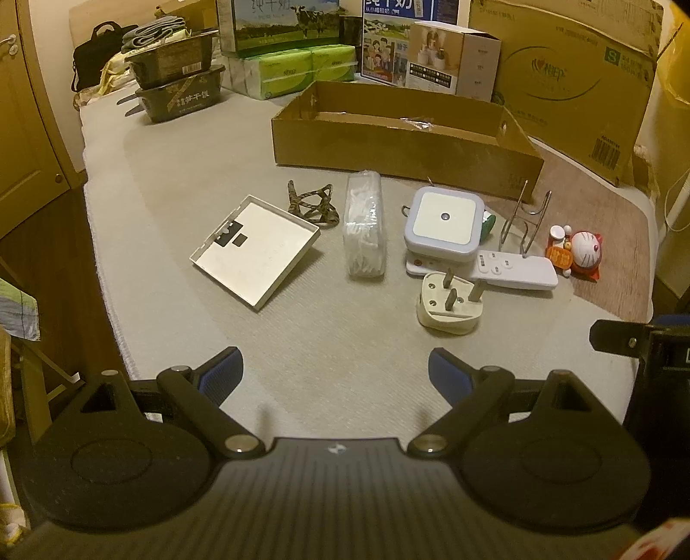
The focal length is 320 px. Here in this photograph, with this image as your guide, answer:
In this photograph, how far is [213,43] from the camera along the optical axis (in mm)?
525

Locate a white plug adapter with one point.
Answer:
(451,306)

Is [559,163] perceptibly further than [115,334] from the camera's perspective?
Yes

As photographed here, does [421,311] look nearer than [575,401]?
No

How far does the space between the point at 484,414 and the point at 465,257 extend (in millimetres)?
194

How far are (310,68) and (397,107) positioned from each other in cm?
25.9

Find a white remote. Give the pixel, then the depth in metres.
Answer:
(512,269), 0.258 metres

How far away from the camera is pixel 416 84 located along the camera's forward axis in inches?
21.61

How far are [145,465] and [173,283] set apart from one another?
0.806 feet

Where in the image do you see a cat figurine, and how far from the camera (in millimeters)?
(579, 254), 259 millimeters

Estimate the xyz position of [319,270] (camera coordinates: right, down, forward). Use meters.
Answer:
(-0.015, -0.002, 0.277)

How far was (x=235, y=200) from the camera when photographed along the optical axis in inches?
13.69

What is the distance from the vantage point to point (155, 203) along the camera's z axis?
0.35 m

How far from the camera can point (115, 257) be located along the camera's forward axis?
0.943 ft

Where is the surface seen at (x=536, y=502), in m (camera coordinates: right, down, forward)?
(0.035, 0.040, 0.037)

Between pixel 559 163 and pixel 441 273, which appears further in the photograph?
pixel 559 163

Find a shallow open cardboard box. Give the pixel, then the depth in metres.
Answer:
(400, 146), 0.344 metres

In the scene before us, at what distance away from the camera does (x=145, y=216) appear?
0.33 meters

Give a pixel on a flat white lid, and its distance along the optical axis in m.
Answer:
(255, 250), 0.274 m

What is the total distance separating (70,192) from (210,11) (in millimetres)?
1237

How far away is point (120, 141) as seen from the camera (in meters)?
0.51

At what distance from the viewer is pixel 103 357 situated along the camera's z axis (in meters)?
0.74

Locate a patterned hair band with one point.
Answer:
(312, 204)
